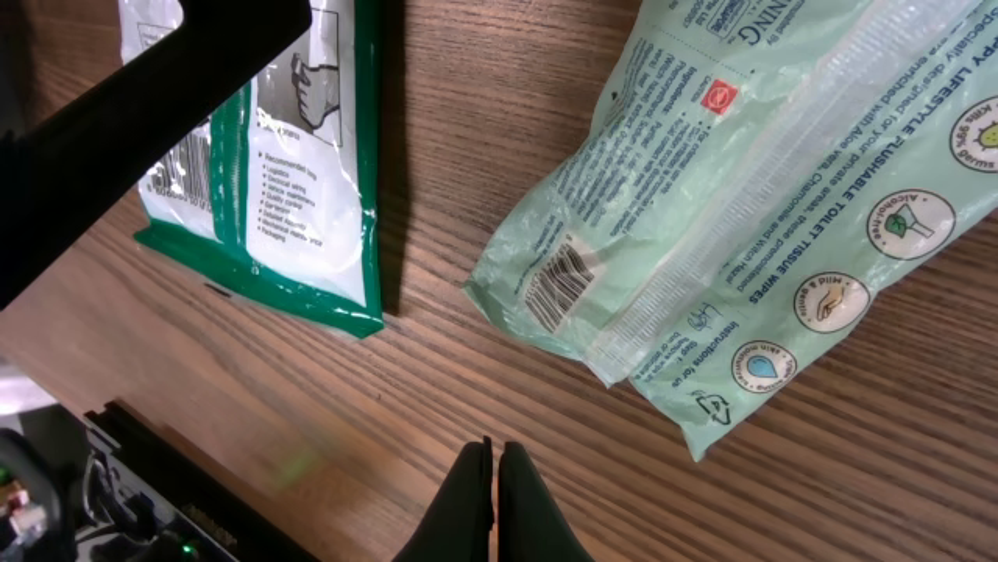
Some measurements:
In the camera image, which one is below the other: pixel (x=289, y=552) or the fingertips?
pixel (x=289, y=552)
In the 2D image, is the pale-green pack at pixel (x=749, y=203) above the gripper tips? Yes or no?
yes
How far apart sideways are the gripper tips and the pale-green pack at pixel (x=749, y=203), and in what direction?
right by 5.1 centimeters
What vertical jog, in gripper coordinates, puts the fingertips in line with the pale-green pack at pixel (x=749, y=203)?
up by 4.3 centimeters
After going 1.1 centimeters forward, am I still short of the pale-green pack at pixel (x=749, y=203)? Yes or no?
yes
